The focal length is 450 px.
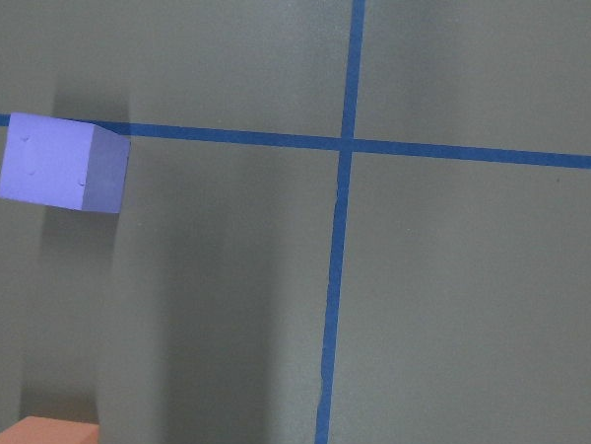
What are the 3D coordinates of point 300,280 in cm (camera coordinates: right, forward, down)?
(0.4, 35.7, 4.6)

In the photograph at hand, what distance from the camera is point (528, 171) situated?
34.9 centimetres

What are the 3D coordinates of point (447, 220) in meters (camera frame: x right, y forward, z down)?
(0.118, 0.352, -0.001)

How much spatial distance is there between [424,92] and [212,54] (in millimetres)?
171

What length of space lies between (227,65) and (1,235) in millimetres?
231

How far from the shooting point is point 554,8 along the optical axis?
350 millimetres

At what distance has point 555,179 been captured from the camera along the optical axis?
348 mm

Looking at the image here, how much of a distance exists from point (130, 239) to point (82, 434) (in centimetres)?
15.3

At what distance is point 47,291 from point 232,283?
152mm

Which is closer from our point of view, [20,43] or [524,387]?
[524,387]

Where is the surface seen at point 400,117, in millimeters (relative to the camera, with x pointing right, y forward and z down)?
(82, 355, -81)

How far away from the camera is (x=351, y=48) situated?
1.176 feet

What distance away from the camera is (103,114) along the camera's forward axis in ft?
1.211

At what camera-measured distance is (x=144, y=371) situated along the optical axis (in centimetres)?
36.3

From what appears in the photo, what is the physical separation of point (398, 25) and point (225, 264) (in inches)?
9.18

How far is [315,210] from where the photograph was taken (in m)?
0.358

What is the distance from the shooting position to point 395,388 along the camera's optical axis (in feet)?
1.154

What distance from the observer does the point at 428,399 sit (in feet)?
1.149

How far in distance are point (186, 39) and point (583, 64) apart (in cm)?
31.1

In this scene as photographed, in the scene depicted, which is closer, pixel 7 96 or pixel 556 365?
pixel 556 365

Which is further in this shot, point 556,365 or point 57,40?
point 57,40
